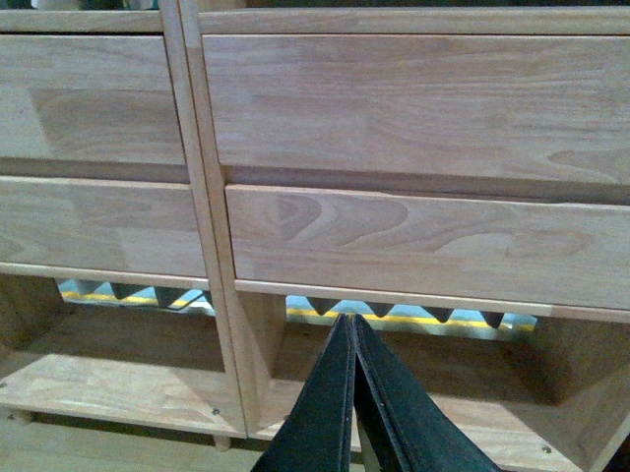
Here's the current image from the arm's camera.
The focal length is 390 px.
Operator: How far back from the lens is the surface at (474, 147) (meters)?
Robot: around 0.377 m
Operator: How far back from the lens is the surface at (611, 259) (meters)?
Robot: around 0.421 m
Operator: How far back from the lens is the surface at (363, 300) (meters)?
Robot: around 0.494 m
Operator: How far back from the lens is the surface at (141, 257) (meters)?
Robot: around 0.512 m
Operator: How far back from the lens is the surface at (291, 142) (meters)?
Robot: around 0.401 m
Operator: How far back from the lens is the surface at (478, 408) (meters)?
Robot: around 0.735 m
